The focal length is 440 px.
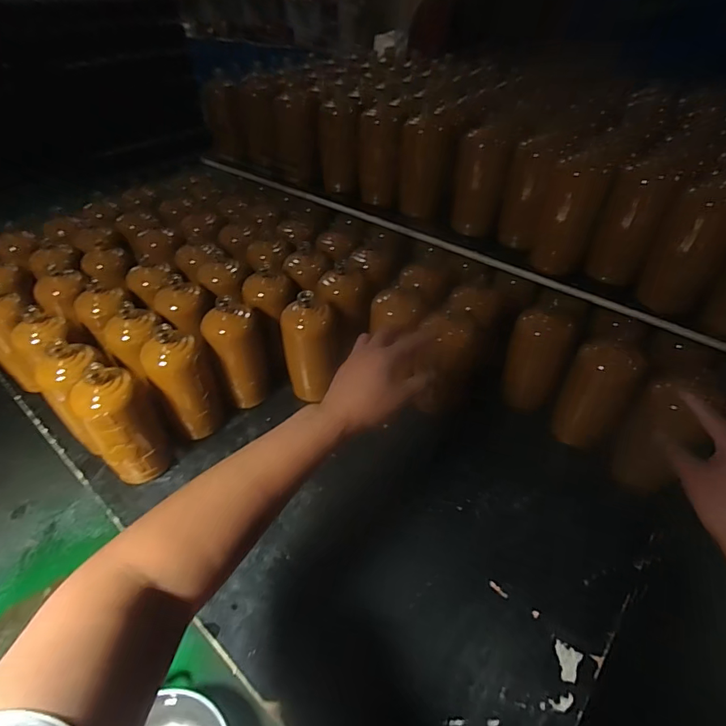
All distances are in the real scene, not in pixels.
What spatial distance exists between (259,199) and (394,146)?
1.105 ft

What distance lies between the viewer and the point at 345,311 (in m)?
0.74

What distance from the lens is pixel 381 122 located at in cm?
81.1

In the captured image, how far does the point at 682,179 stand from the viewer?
22.52 inches

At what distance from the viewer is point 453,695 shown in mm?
450

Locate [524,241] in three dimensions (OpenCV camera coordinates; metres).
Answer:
(0.278, -0.209, 0.768)

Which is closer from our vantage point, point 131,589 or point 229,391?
point 131,589

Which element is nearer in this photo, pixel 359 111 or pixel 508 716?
pixel 508 716

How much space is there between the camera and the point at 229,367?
701mm

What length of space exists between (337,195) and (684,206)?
2.080ft

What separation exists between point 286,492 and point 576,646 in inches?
14.68

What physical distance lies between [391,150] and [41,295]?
657 mm

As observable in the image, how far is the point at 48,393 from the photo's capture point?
61.3cm

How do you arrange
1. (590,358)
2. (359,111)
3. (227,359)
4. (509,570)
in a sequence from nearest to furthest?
(509,570), (590,358), (227,359), (359,111)

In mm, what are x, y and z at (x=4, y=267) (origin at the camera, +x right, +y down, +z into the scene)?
(-624, -167, 770)

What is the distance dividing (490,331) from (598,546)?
32.5 cm

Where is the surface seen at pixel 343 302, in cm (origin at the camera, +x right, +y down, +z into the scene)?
(-3.2, -10.0, 73.3)

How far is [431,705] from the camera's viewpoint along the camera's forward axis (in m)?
0.44

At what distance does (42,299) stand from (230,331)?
13.41 inches

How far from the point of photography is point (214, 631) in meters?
0.49

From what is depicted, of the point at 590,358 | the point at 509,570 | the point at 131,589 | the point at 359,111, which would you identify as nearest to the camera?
the point at 131,589

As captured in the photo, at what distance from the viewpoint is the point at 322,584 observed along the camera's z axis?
52.5 cm

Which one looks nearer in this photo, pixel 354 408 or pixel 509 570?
pixel 354 408
